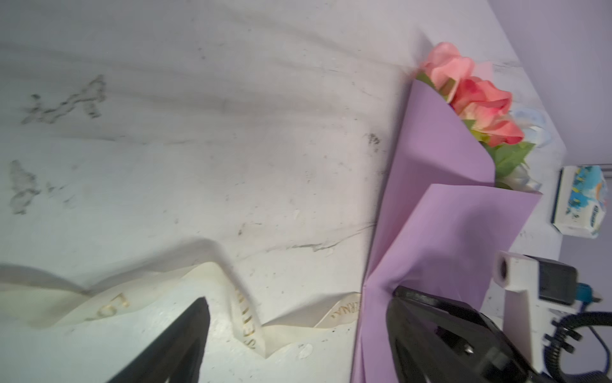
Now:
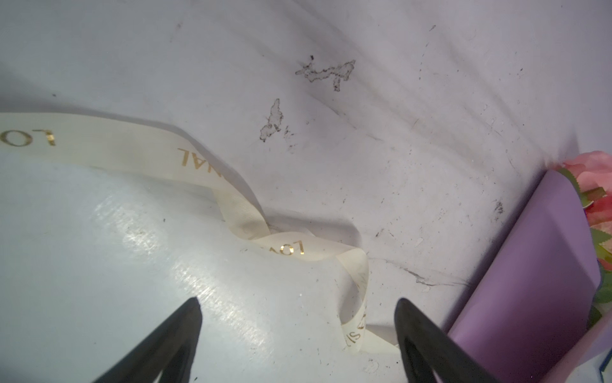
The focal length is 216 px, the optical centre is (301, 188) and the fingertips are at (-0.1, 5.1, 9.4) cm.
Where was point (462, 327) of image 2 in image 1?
[380, 266]
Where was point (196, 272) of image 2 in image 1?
out of view
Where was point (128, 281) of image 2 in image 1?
out of view
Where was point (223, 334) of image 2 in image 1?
out of view
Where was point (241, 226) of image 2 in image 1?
[48, 312]
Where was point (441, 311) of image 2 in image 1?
[358, 262]
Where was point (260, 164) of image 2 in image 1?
[33, 239]
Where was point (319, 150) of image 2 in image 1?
[111, 187]
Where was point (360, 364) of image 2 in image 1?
[290, 355]
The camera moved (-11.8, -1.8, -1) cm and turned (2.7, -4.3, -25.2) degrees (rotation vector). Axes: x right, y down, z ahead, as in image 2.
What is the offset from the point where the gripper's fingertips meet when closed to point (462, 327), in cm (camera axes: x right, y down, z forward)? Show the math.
In image 1: (380, 266)
Lens distortion: small
With the camera's turn undone = (380, 266) rotated by (-2.7, 4.3, 25.2) degrees = (355, 311)
Parallax in x = 355 - 462 = -107 px
Pixels from centre = 355 - 301 = 54 px
Depth = (focal length · move right - pixels from centre · move ahead) / parallax = (216 · (-11.8) - 54 · (-1)) / (-107) = (-2548.8 - (-54)) / (-107) = -2494.8 / (-107) = 23.3 cm
Right of the camera ≈ 17.5 cm
Down from the camera ≈ 13.9 cm
Offset = (right, down, depth) - fingertips = (17.5, 13.9, 23.3) - (-0.1, 5.1, 9.4) = (17.6, 8.8, 13.9) cm
Would closing now pinch that exact spot? no
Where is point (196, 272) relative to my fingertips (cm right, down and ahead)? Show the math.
In image 1: out of view, so can't triangulate
Depth ≈ 14.6 cm
Right of the camera ≈ -7.1 cm
Down from the camera ≈ 5.3 cm
Offset = (right, down, depth) - fingertips = (-7.1, 5.3, 14.6) - (-0.1, 5.1, 9.4) = (-7.0, 0.2, 5.2) cm
Would closing now pinch that exact spot? no
